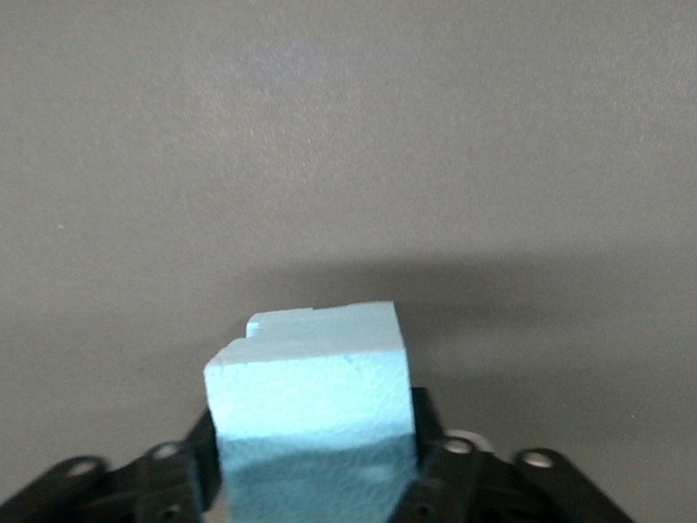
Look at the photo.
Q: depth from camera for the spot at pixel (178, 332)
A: Around 17.8 centimetres
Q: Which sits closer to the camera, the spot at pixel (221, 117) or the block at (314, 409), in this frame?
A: The block at (314, 409)
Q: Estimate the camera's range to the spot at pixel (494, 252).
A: Around 17.2 centimetres
